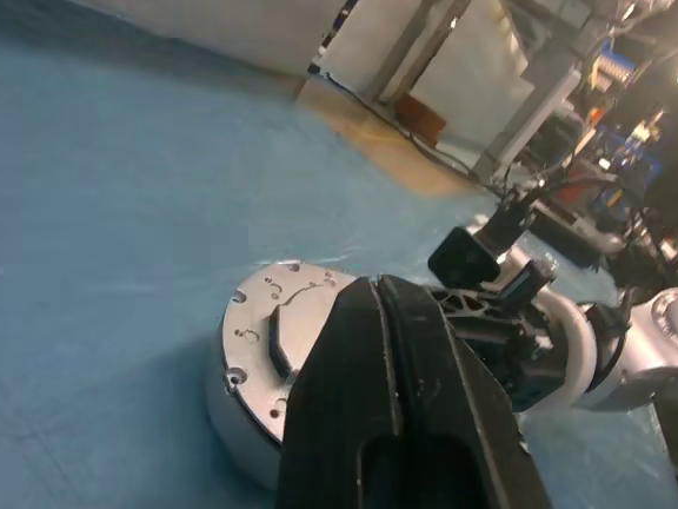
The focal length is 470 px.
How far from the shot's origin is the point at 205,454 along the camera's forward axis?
0.531 feet

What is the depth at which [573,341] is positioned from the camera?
0.776 feet

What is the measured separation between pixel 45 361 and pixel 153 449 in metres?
0.05

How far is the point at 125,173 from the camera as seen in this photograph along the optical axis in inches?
11.08

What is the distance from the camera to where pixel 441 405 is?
61mm

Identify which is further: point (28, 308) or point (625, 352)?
point (625, 352)

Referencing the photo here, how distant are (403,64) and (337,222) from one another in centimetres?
75.0

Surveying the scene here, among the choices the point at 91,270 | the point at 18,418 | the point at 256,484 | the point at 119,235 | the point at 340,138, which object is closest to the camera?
the point at 18,418

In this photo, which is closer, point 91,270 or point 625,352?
point 91,270

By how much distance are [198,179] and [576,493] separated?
31.2 cm

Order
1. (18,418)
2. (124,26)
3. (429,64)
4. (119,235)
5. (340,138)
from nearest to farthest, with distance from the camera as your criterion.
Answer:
1. (18,418)
2. (119,235)
3. (124,26)
4. (340,138)
5. (429,64)

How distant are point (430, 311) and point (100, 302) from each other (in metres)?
0.16

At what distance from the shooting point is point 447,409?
6.1 centimetres

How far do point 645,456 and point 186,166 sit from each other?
0.42 m

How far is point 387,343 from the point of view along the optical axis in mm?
72

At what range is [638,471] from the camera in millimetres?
337

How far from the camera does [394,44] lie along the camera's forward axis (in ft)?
3.35

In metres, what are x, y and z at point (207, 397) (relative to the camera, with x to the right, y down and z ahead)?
(-0.048, 0.053, 0.169)

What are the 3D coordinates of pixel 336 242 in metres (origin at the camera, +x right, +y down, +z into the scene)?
(-0.002, -0.010, 0.378)

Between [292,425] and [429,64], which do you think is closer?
[292,425]

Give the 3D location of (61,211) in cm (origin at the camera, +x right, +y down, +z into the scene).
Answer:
(-13.6, -2.1, 22.0)

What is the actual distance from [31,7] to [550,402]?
0.55 meters

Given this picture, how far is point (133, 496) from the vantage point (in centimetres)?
13.7
